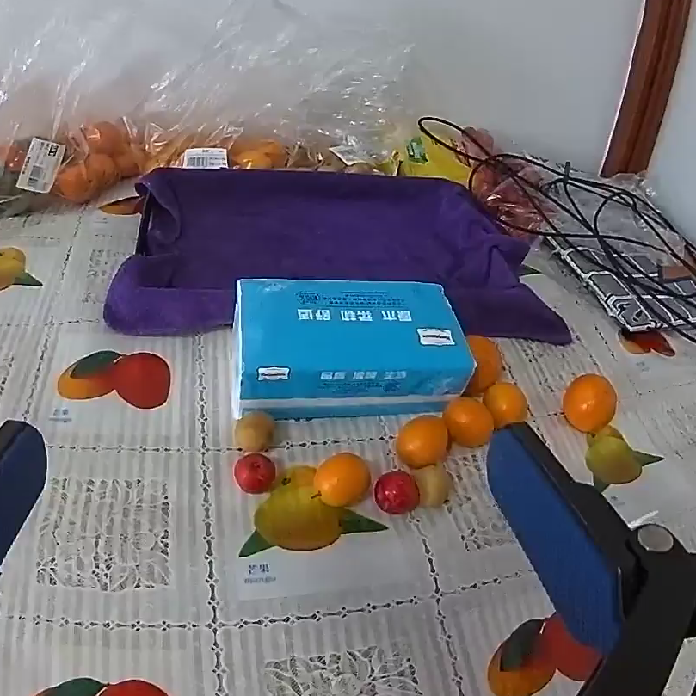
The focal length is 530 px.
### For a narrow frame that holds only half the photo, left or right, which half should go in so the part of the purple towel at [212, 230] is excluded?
Right

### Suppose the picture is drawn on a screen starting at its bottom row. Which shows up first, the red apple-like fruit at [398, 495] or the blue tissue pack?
The red apple-like fruit

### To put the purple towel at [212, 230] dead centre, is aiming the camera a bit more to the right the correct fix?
No

